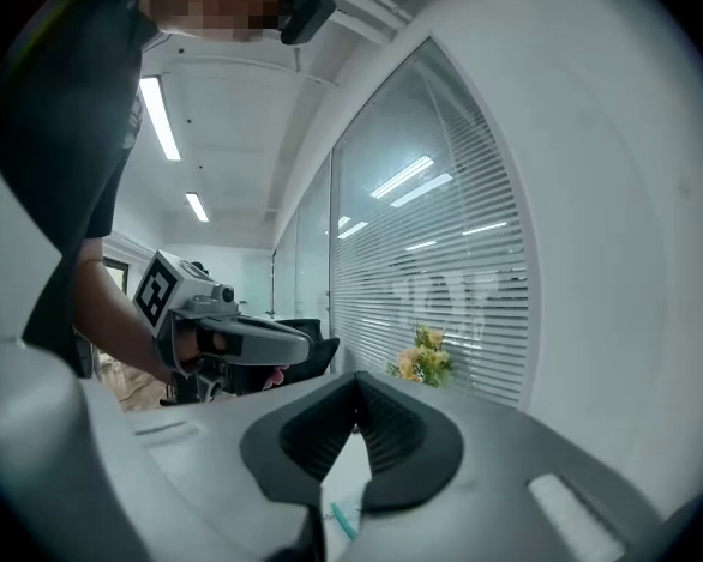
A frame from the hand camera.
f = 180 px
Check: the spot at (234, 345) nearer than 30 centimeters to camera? yep
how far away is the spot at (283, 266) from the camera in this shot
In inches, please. 132.1 inches.
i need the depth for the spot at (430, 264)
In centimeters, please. Estimated at 60.1 centimeters.
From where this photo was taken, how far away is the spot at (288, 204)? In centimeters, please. The depth is 327.3 centimeters.
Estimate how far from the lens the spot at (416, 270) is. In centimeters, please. Roughly 65.3 centimeters.
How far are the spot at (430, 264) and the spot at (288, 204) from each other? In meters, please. 3.374 meters
